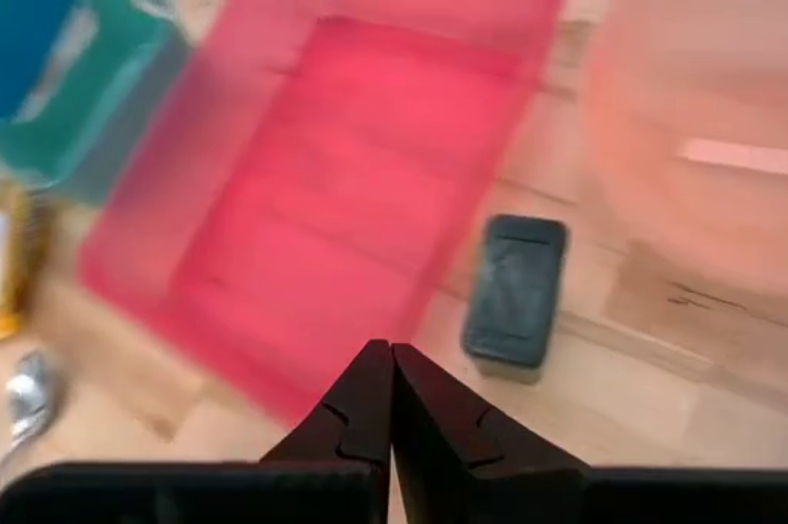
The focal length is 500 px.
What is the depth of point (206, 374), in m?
0.311
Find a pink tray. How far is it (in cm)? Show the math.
Pixel: (302, 186)
Edges: (181, 77), (462, 233)
Size in the image = sqrt((462 - 181)**2 + (233 - 77)**2) = 321 px
Physical size ~ 19.9 cm
Depth = focal length * physical size / size in the image = 500 * 19.9 / 321 = 31.0 cm
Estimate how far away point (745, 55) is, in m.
0.260
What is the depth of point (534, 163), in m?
0.282
